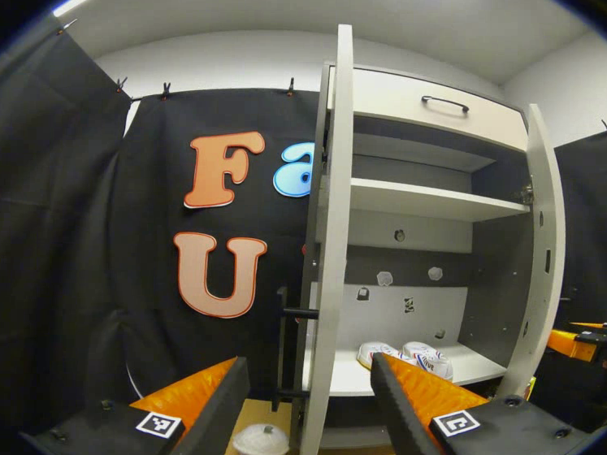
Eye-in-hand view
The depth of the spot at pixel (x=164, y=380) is 26.8 inches.
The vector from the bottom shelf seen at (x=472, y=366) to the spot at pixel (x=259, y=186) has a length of 33.8 inches.
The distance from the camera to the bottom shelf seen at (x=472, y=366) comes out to 18.4 inches.
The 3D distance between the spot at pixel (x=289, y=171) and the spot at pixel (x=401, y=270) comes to 19.0 inches.
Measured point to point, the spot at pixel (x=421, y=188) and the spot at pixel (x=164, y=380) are 40.9 inches apart.
